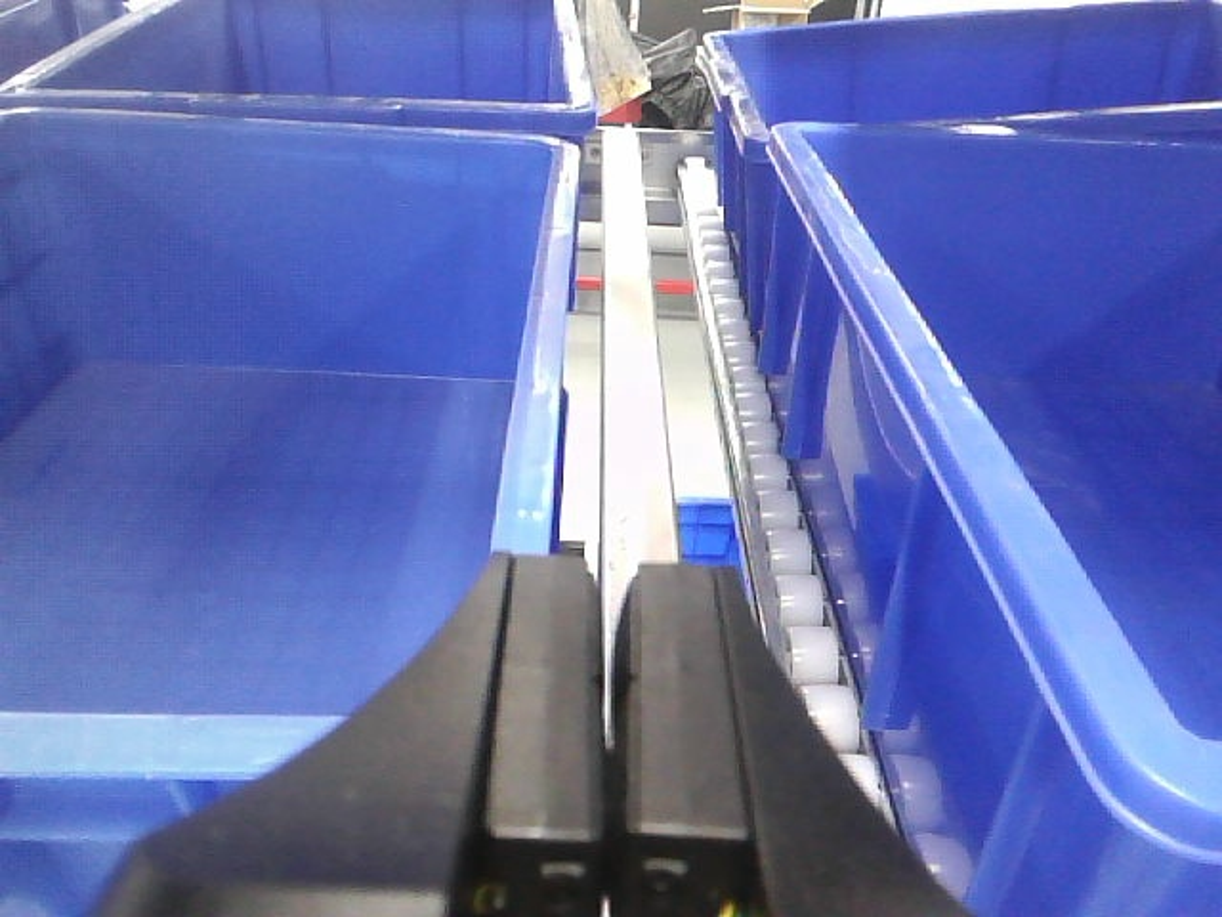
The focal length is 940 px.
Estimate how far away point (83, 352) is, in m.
0.571
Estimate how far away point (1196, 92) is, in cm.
83.3
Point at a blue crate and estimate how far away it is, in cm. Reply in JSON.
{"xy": [482, 65], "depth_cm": 103.1}
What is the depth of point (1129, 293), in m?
0.586
